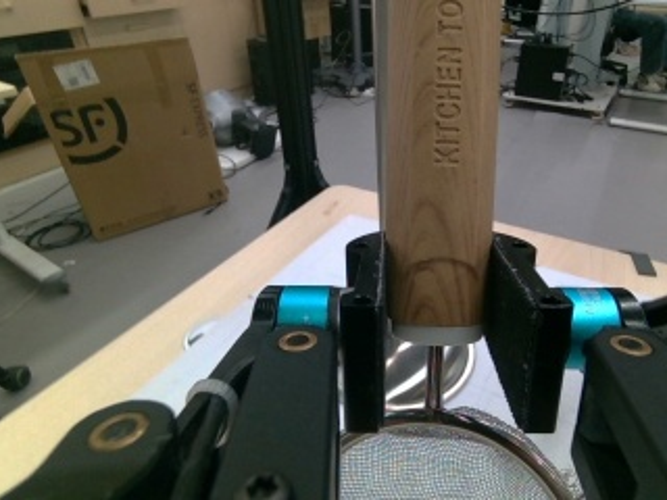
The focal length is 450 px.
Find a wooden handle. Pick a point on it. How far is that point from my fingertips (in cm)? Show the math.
Where the fingertips would meet: pixel (430, 280), depth: about 11.4 cm
Wooden handle: pixel (442, 32), depth: about 8.2 cm
Forward = object depth - fingertip depth = 8.2 - 11.4 = -3.2 cm
Right of the fingertips: about 0.0 cm
Down from the fingertips: about -4.7 cm
Straight-line distance = sqrt(forward^2 + right^2 + down^2) = sqrt((-3.2)^2 + 0.0^2 + (-4.7)^2) = 5.7 cm
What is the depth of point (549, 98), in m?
3.001
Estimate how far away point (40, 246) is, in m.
1.686
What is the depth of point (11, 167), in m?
2.096
